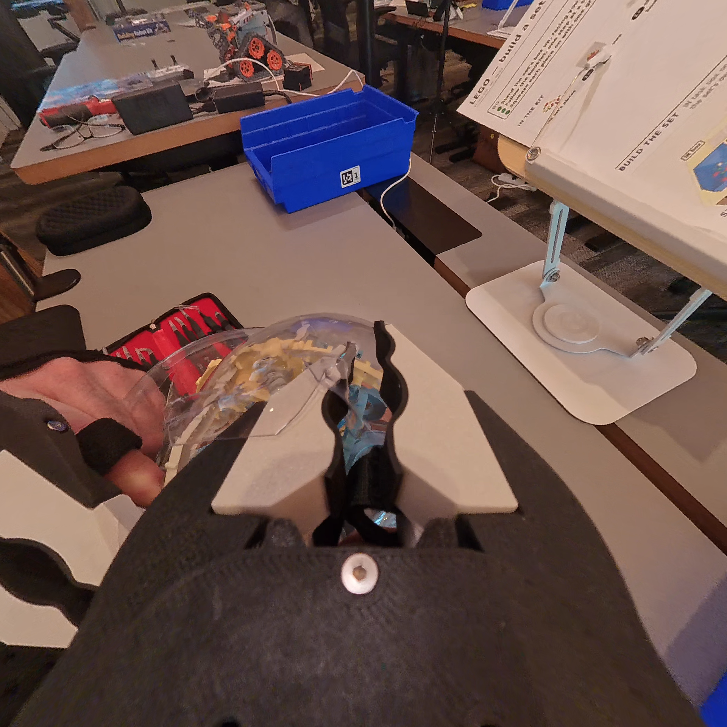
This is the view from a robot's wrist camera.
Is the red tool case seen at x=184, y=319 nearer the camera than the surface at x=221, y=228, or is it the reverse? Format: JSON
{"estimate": "red tool case seen at x=184, y=319"}
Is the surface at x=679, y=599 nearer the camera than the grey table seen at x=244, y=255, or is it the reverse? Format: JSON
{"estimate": "surface at x=679, y=599"}
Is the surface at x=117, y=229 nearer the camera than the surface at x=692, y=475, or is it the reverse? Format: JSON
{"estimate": "surface at x=692, y=475"}
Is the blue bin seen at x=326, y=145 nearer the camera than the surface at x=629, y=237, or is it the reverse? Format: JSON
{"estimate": "surface at x=629, y=237"}
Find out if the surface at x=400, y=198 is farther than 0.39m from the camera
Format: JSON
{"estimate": true}
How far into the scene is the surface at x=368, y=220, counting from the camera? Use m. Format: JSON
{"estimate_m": 0.550}
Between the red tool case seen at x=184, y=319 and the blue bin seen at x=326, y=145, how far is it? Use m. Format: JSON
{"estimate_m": 0.367}
